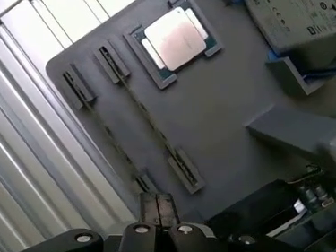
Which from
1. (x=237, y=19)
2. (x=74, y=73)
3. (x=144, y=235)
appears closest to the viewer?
(x=144, y=235)

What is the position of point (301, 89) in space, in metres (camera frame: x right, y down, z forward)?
(0.101, -0.028, 0.280)

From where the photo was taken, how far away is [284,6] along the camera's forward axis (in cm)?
24.7

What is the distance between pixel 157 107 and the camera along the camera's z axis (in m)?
0.305

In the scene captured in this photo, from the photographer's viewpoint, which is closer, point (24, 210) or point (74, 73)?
point (74, 73)

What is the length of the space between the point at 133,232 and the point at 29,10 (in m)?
0.254

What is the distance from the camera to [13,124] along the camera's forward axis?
0.308m

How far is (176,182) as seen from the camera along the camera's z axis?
0.314 metres

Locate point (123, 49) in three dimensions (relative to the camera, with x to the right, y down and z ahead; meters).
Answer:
(-0.038, -0.066, 0.296)

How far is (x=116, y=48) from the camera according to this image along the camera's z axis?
29.6cm

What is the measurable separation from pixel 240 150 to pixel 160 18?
0.437 feet

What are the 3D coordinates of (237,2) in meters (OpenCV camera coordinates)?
(0.058, -0.104, 0.301)

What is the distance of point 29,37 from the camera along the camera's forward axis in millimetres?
297

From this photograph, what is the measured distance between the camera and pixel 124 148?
307 millimetres

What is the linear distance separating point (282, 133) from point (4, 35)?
0.800 feet

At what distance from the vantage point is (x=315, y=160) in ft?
0.688

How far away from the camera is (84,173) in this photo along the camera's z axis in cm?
31.7

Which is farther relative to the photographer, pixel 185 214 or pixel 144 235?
pixel 185 214

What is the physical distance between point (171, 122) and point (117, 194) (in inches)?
3.24

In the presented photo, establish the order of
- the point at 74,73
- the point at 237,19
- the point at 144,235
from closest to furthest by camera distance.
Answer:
the point at 144,235
the point at 74,73
the point at 237,19

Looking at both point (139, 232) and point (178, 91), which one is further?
point (178, 91)

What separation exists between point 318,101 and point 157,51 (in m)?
0.148

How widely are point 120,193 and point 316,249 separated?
0.575 ft
